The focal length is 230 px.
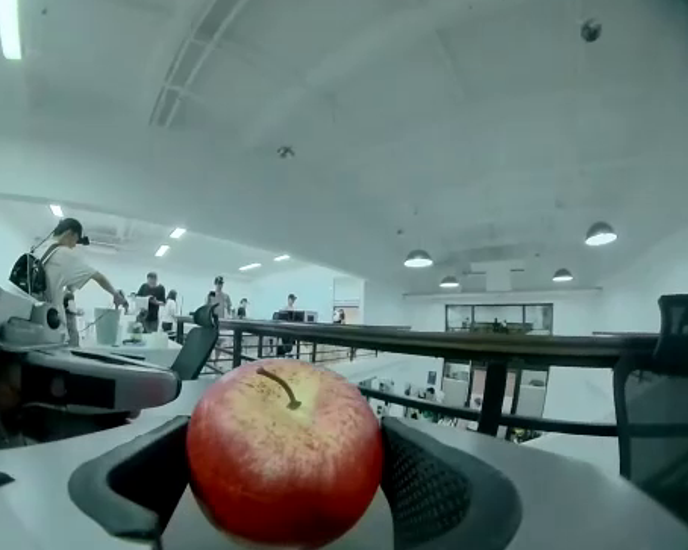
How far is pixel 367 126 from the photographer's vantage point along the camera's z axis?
9.786ft

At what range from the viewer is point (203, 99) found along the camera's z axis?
7.003 ft

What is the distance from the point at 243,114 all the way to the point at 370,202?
2.797m

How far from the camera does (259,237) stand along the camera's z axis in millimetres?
3459

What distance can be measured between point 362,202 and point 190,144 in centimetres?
319.7

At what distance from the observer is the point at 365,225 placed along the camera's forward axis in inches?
207.58

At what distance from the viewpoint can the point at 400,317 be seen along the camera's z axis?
6.664 m

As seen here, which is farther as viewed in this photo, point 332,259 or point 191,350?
point 332,259

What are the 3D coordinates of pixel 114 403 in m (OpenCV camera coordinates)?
(-0.128, 0.072, 0.074)

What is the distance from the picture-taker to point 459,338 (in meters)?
0.639

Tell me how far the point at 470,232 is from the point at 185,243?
281.79 inches

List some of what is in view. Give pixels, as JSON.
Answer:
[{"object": "apple", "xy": [285, 450]}]

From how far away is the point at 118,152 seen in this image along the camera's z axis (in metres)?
1.776

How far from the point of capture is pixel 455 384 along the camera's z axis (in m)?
6.540

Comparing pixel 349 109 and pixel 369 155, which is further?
pixel 369 155

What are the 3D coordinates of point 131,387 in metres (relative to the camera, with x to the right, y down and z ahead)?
(-0.121, 0.064, 0.085)

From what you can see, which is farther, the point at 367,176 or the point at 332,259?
the point at 332,259

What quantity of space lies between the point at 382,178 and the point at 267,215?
2.064 metres
